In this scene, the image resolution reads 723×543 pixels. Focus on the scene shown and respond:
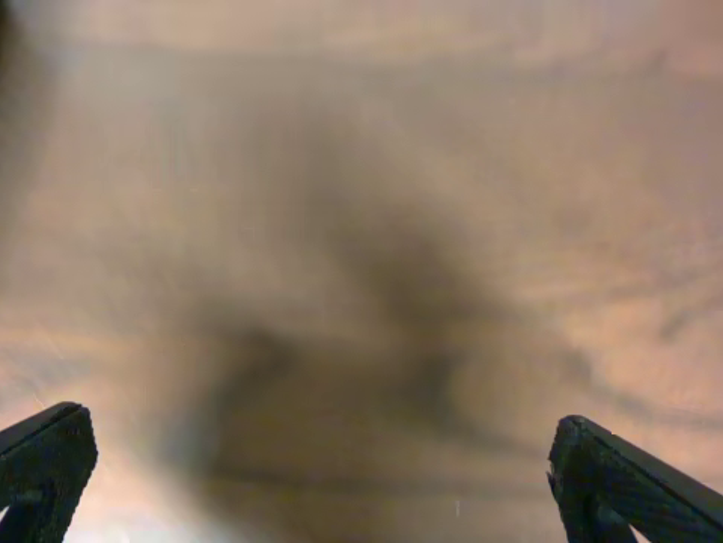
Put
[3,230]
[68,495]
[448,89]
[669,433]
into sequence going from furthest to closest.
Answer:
[448,89]
[669,433]
[3,230]
[68,495]

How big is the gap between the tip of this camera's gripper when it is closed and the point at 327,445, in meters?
0.104

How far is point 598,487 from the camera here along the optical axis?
8.4cm

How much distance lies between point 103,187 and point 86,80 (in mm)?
70

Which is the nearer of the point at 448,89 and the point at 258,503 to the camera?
the point at 258,503

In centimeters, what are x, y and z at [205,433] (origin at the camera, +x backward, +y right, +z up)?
(-18.5, -6.1, -6.3)

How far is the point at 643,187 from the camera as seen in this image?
0.283 metres

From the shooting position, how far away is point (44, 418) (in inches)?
3.05

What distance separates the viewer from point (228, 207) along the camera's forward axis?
0.228 meters

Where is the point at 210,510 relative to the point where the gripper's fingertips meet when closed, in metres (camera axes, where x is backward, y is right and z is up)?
(-0.080, -0.047, -0.053)

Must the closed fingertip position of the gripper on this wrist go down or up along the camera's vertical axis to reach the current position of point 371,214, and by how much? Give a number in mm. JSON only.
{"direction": "up", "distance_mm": 62}

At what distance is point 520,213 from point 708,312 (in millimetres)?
102

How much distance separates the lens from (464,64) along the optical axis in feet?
0.982

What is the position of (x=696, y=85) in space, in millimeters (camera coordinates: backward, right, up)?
(-329, 213, 119)

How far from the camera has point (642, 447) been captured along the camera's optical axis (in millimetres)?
218

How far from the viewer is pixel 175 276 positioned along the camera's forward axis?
209mm

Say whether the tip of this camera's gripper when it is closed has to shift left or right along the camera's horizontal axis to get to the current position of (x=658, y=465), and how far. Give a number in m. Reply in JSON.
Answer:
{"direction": "right", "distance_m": 0.053}

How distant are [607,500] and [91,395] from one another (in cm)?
17.7

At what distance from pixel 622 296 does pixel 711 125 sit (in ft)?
0.483

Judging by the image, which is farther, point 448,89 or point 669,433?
point 448,89

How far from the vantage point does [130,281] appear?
0.204m

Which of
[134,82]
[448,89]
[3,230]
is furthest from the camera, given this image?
[448,89]

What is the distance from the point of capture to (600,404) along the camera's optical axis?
0.728 feet

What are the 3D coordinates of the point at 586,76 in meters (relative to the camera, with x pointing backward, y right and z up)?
(-0.314, 0.139, 0.121)

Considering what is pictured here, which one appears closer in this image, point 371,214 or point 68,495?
point 68,495

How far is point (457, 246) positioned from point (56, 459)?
7.73 inches

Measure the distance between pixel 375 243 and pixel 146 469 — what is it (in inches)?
5.37
